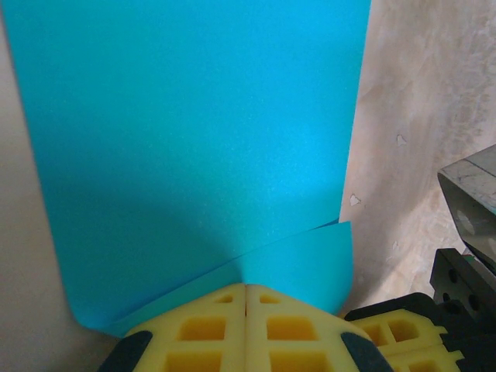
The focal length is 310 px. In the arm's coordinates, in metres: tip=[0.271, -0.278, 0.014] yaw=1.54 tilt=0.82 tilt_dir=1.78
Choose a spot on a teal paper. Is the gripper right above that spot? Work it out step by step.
Teal paper: at (190, 122)
Where the gripper would land: (237, 295)
Error right in the image ≈ -0.016 m
Error up in the image ≈ 0.054 m
Image right, in the arm's axes = (cos(yaw), sin(yaw)) = (cos(1.54), sin(1.54)) = (0.031, 1.000)
Image up, in the arm's axes = (-sin(yaw), cos(yaw)) = (-1.000, 0.031)
Move = error right · image right + error up · image up = -0.016 · (0.031, 1.000) + 0.054 · (-1.000, 0.031) = (-0.054, -0.014) m
New position = tip + move = (0.271, -0.278) + (-0.054, -0.014) = (0.217, -0.292) m
Distance to move = √((-0.054)² + (-0.014)²) = 0.056 m
Lined up (within 0.02 m)? 0.056 ≥ 0.02, so no
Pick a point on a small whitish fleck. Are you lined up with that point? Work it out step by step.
Small whitish fleck: at (353, 201)
Where the gripper would land: (237, 295)
Error right in the image ≈ 0.071 m
Error up in the image ≈ 0.015 m
Image right, in the arm's axes = (cos(yaw), sin(yaw)) = (cos(1.54), sin(1.54)) = (0.031, 1.000)
Image up, in the arm's axes = (-sin(yaw), cos(yaw)) = (-1.000, 0.031)
Move = error right · image right + error up · image up = 0.071 · (0.031, 1.000) + 0.015 · (-1.000, 0.031) = (-0.013, 0.071) m
New position = tip + move = (0.271, -0.278) + (-0.013, 0.071) = (0.258, -0.207) m
Distance to move = √((-0.013)² + 0.071²) = 0.072 m
Lined up (within 0.02 m)? 0.072 ≥ 0.02, so no
